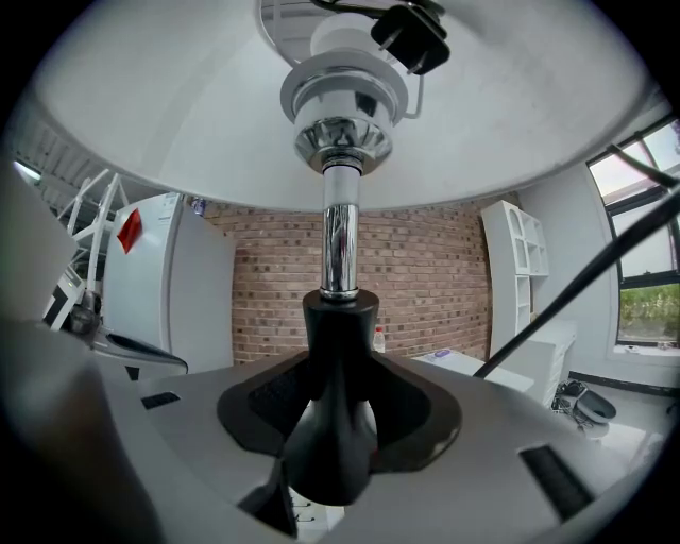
### Pixel (451, 363) vs pixel (275, 261), which is nearer the lens?
pixel (451, 363)

### camera to pixel (391, 251) distance pls
Answer in cm. Digits only.
111.0

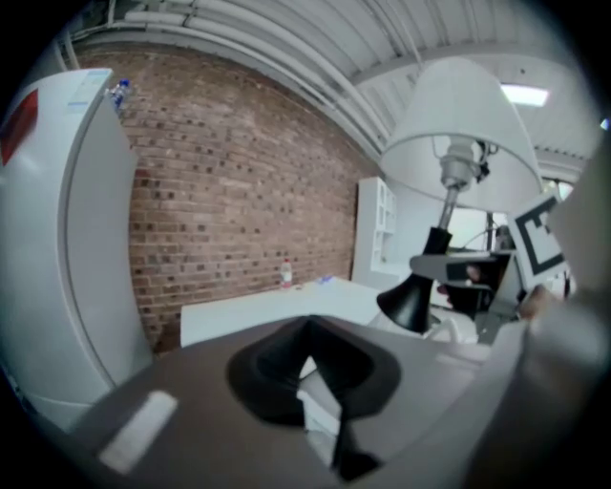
### Pixel (203, 244) vs pixel (269, 215), which is nearer the lens?
pixel (203, 244)

### camera to pixel (246, 270) distance pls
Answer in cm. Digits only.
94.3

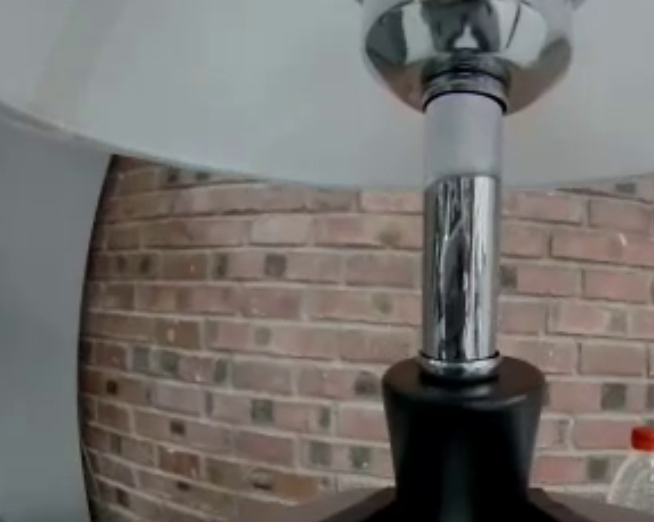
### Pixel (627, 289) vs pixel (487, 314), which is nearer the lens?
pixel (487, 314)

### camera to pixel (557, 459) distance pls
Answer in cm. Digits only.
35.9

